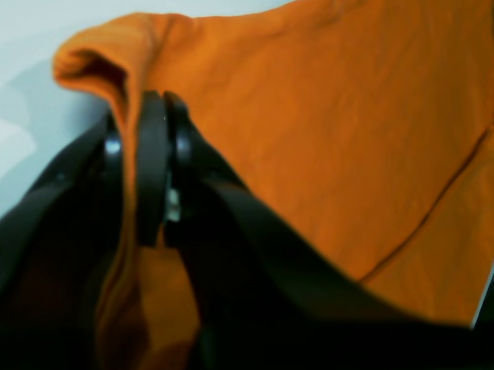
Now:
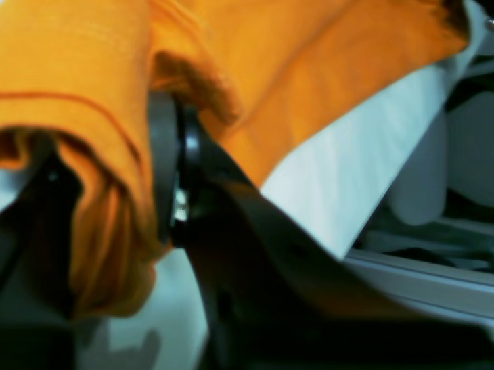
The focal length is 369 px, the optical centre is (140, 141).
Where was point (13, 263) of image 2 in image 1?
on the gripper
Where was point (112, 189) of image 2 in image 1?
moved
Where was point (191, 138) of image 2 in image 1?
on the gripper
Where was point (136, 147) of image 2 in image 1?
moved
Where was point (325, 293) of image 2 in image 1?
on the gripper
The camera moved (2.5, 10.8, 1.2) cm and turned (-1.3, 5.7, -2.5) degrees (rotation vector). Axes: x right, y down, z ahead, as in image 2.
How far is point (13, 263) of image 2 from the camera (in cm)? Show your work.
Match in image 1: it moves with the camera, so can't triangulate
Estimated depth ≈ 6.4 cm
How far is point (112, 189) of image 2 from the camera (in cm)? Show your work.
Match in image 1: it moved, so can't triangulate
Estimated depth ≈ 9.5 cm
